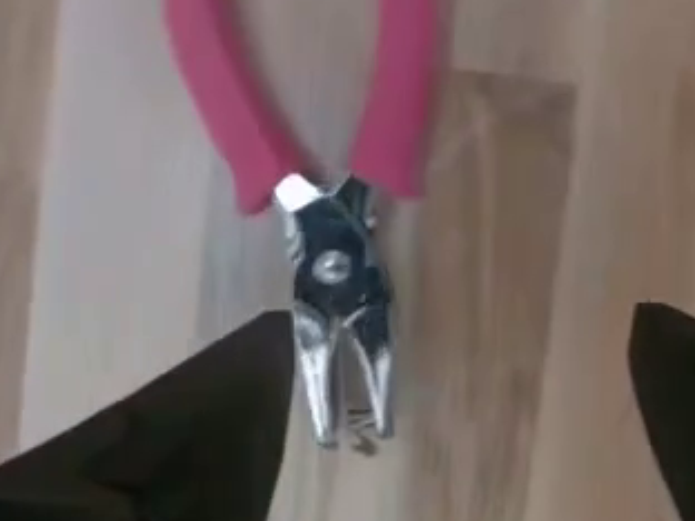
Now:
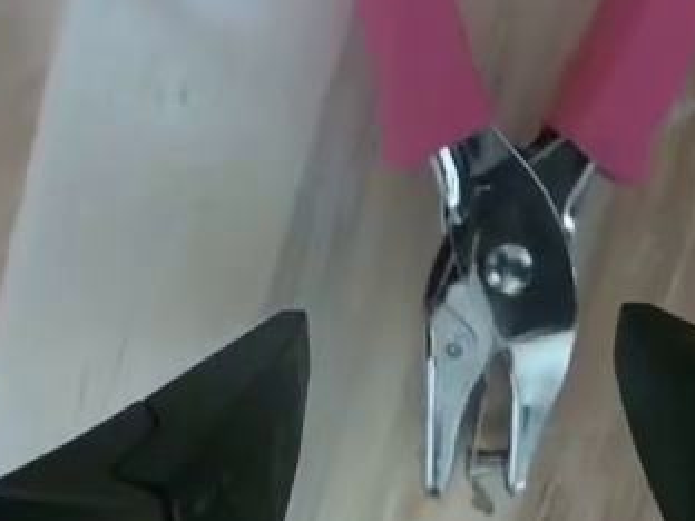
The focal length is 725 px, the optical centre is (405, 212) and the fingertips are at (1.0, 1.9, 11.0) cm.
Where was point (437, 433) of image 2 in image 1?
[317, 400]
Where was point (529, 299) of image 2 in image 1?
[352, 288]
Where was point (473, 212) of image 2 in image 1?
[298, 230]
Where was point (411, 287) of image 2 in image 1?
[289, 297]
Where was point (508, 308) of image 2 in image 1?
[336, 289]
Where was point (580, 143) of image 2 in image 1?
[361, 176]
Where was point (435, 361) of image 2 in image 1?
[303, 347]
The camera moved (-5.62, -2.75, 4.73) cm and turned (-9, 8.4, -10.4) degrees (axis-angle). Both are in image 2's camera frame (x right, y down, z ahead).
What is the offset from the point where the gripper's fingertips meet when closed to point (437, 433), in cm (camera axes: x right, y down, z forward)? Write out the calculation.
Match in image 1: (317, 400)
Lens distortion: small
Without the rotation = (317, 400) rotated by (9, -8.4, 10.4) degrees = (188, 258)
Shift in x = 188 - 437 = -249 px
Pixels from centre = 188 - 405 = -217 px
Depth = (focal length × move right - pixels from centre × move ahead) / shift = (725 × (-5.62) - (-217) × 4.73) / (-249) = (-4074.5 - (-1026.41)) / (-249) = -3048.09 / (-249) = 12.2 cm
Right of the camera = (x - centre x) × depth / focal length = (437 - 405) × 12.2 / 725 = 0.5 cm
Down from the camera = (y - centre y) × depth / focal length = (433 - 212) × 12.2 / 725 = 3.7 cm
From the fingertips = (right, down, depth) - fingertips = (0.5, 3.7, 12.2) - (1.0, 1.9, 11.0) = (-0.5, 1.8, 1.2) cm
Between the fingers? no
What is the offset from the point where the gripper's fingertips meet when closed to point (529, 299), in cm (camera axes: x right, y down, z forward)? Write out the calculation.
Match in image 1: (352, 288)
Lens distortion: small
Without the rotation = (352, 288) rotated by (9, -8.4, 10.4) degrees = (241, 154)
Shift in x = 241 - 529 = -288 px
Pixels from centre = 241 - 405 = -164 px
Depth = (focal length × move right - pixels from centre × move ahead) / shift = (725 × (-5.62) - (-164) × 4.73) / (-288) = (-4074.5 - (-775.72)) / (-288) = -3298.78 / (-288) = 11.5 cm
Right of the camera = (x - centre x) × depth / focal length = (529 - 405) × 11.5 / 725 = 2.0 cm
Down from the camera = (y - centre y) × depth / focal length = (299 - 212) × 11.5 / 725 = 1.4 cm
From the fingertips = (right, down, depth) - fingertips = (2.0, 1.4, 11.5) - (1.0, 1.9, 11.0) = (1.0, -0.5, 0.5) cm
Between the fingers? maybe
